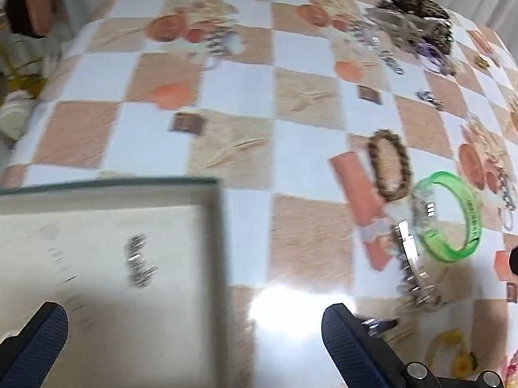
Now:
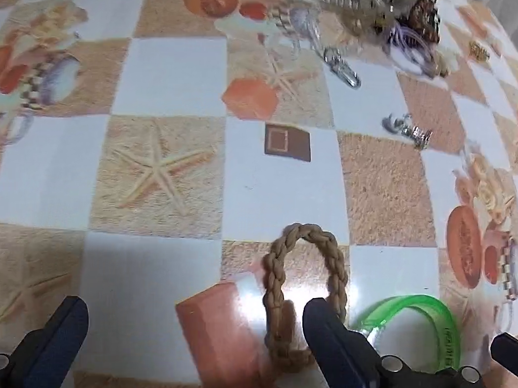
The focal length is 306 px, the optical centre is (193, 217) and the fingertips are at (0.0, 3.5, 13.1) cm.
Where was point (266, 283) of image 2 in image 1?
[371, 154]
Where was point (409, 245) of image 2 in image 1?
[437, 154]
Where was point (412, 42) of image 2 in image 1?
[433, 53]
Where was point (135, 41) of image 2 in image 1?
[275, 31]
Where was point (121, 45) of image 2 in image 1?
[266, 31]
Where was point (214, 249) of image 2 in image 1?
[343, 135]
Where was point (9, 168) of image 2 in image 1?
[210, 82]
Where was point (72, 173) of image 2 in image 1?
[257, 90]
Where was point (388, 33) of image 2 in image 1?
[417, 46]
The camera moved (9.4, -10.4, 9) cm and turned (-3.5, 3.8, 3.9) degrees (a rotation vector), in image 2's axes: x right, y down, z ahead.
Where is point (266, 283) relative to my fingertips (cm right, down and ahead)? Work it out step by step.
Same point in image 1: (371, 154)
Lens distortion: too large to triangulate
Estimated depth ≈ 13.3 cm
Right of the camera ≈ 3.3 cm
Down from the camera ≈ 3.0 cm
Offset = (right, down, depth) - fingertips = (3.3, 3.0, 13.3) - (0.0, 3.5, 13.1) = (3.3, -0.5, 0.2) cm
Between the fingers? maybe
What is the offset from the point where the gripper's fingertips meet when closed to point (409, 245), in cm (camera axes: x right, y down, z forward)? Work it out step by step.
Same point in image 1: (437, 154)
Lens distortion: too large to triangulate
Estimated depth ≈ 13.6 cm
Right of the camera ≈ 11.8 cm
Down from the camera ≈ 1.6 cm
Offset = (right, down, depth) - fingertips = (11.8, 1.6, 13.6) - (0.0, 3.5, 13.1) = (11.8, -1.9, 0.5) cm
Between the fingers? no
